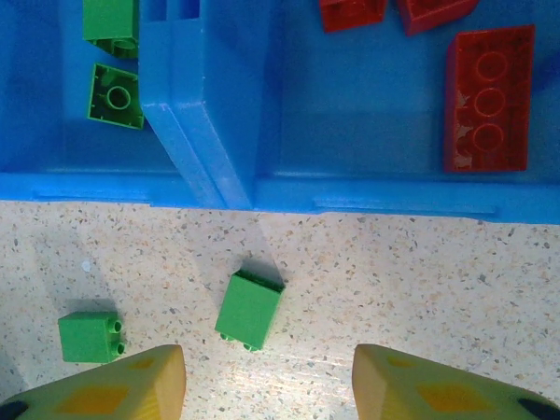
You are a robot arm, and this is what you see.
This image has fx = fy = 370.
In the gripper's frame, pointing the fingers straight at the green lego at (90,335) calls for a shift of 12 centimetres to the left and 10 centimetres down.
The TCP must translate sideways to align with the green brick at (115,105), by 9 centimetres to the left.
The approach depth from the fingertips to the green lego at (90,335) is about 12 centimetres.
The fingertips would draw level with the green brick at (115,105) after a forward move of 16 centimetres.
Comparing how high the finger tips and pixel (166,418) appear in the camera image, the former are higher.
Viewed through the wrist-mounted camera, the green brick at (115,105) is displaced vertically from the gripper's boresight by 4 centimetres up.
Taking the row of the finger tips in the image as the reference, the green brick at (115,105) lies above it.
